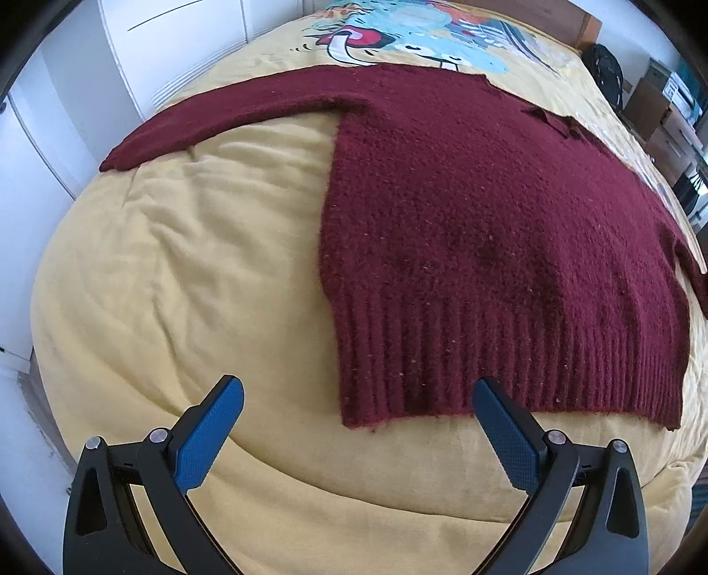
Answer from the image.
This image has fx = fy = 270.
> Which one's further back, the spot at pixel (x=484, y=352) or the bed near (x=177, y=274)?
The bed near (x=177, y=274)
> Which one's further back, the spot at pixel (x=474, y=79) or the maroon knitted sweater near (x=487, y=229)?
The spot at pixel (x=474, y=79)
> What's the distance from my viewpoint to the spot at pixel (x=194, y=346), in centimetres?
16.4 centimetres
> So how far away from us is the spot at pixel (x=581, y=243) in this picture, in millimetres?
180 millimetres
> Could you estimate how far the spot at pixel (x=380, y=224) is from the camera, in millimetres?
180 millimetres
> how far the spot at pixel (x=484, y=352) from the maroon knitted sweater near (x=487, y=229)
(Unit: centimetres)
9.1 centimetres
